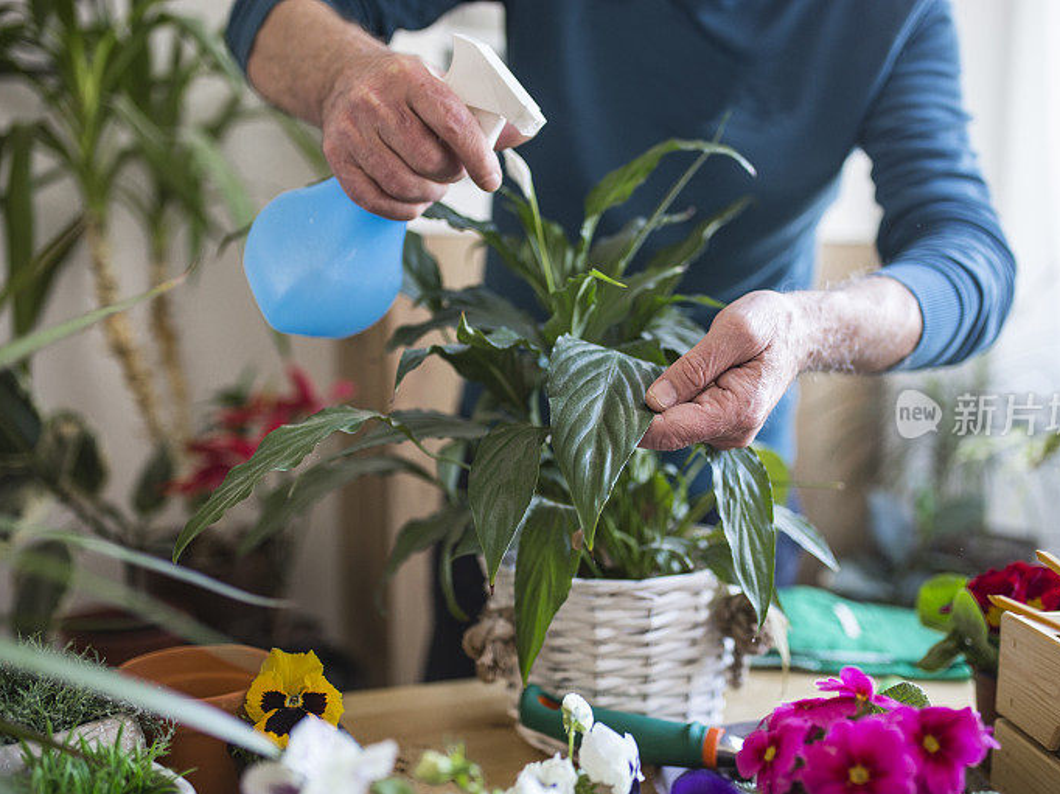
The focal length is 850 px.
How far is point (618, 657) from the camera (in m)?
0.652
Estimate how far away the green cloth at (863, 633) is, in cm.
93.8
